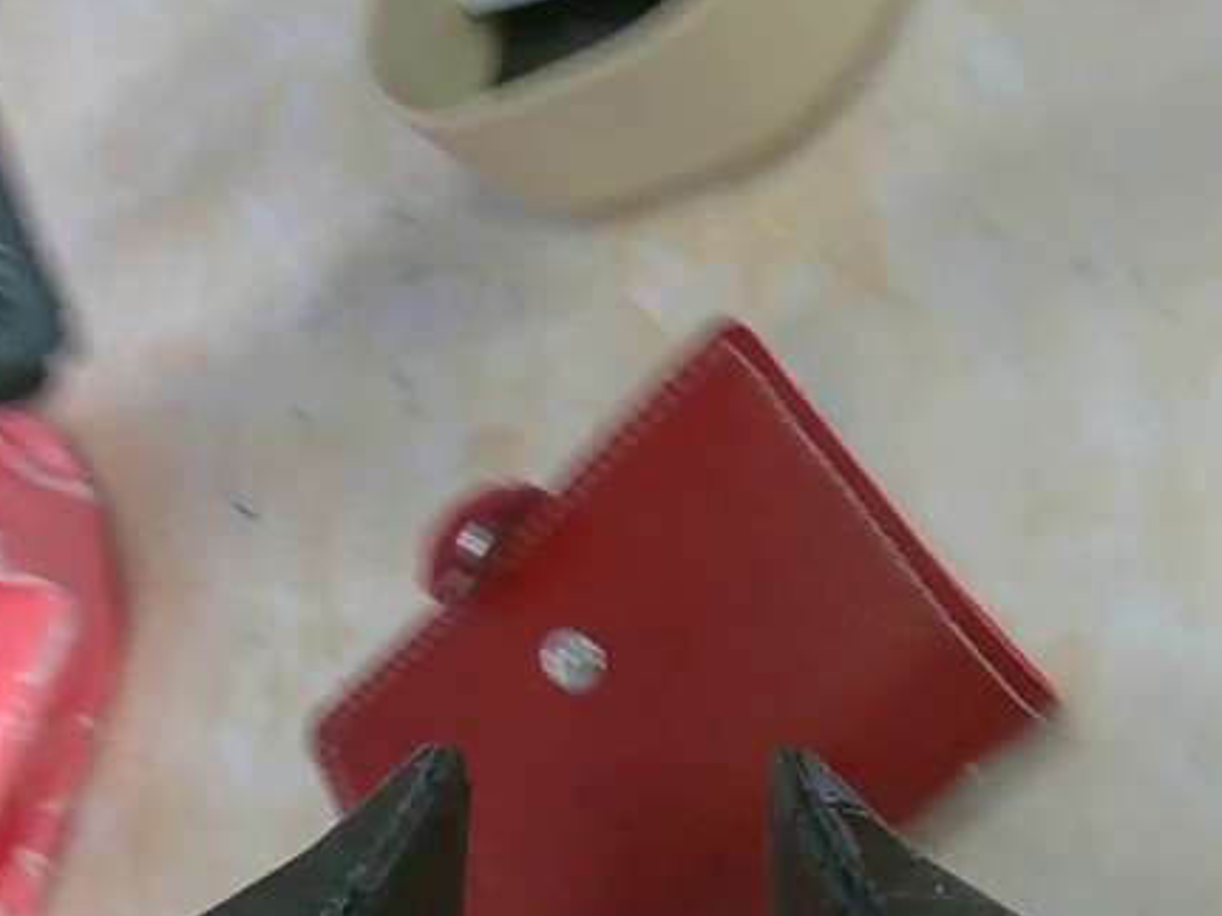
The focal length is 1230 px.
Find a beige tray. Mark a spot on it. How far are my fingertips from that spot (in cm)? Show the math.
Where the fingertips would meet: at (612, 786), depth ≈ 14.9 cm
Beige tray: at (721, 75), depth ≈ 20.2 cm
Ahead = object depth - fingertip depth = 20.2 - 14.9 = 5.3 cm
Right of the fingertips ≈ 1.8 cm
Down from the fingertips ≈ -11.1 cm
Distance = √(ahead² + right² + down²) = √(5.3² + 1.8² + (-11.1)²) = 12.4 cm
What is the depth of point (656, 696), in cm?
18.6
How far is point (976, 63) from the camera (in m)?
0.207
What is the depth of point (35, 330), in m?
0.135
